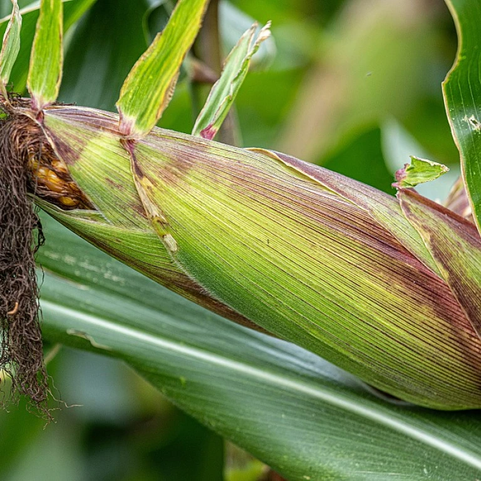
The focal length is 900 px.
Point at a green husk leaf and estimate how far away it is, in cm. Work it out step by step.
Location: (307, 265)
Endpoints: (134, 149), (477, 385)
Span in pixels = sqrt((477 - 134)^2 + (385 - 149)^2) = 416 px
Physical span: about 12.9 cm
Distance = focal length * physical span / span in pixels = 900 * 12.9 / 416 = 27.9 cm
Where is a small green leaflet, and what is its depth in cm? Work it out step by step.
Location: (228, 83)
Endpoints: (200, 136), (267, 23)
Span in pixels = sqrt((267 - 200)^2 + (136 - 23)^2) = 131 px
Physical span: about 4.4 cm
Distance = focal length * physical span / span in pixels = 900 * 4.4 / 131 = 30.2 cm
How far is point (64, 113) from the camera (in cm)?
27.3
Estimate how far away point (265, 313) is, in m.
0.285
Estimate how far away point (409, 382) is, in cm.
30.1
